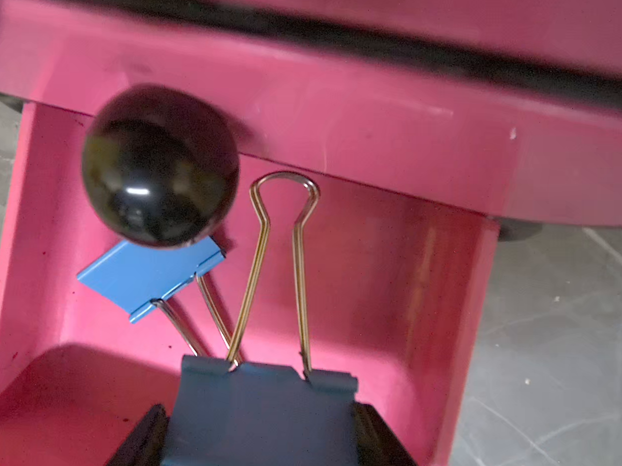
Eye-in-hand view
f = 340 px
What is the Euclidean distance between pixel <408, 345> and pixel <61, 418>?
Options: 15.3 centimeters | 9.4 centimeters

15.3 centimeters

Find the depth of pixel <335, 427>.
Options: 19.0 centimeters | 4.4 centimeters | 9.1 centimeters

9.1 centimeters

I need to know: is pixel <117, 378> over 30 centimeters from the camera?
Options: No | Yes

No

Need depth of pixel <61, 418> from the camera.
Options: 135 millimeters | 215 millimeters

135 millimeters

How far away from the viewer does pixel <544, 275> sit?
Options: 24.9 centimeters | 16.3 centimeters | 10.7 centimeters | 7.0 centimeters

16.3 centimeters

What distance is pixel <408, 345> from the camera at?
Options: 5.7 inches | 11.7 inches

5.7 inches

